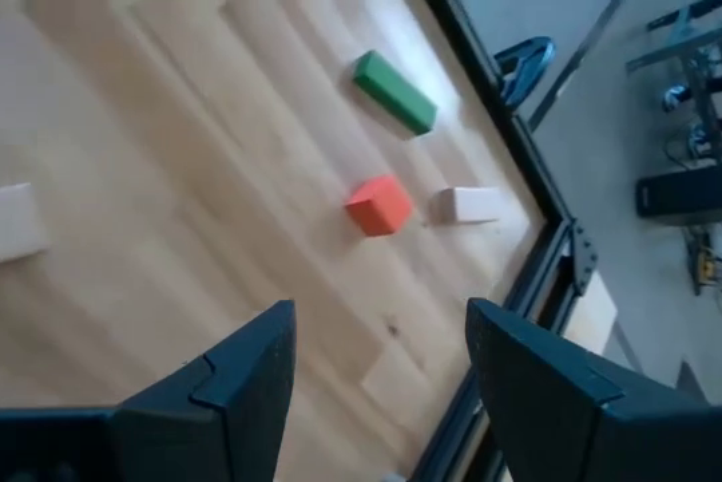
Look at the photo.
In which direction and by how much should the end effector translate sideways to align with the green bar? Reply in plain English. Around 2.6 cm right.
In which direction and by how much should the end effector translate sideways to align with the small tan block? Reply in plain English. Around 10.2 cm right.
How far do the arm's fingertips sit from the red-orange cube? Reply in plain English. About 19.3 cm straight-line.
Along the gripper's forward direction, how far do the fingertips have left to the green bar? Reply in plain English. I'd say 26.1 cm.
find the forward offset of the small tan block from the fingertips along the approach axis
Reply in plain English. About 28.1 cm, forward only.
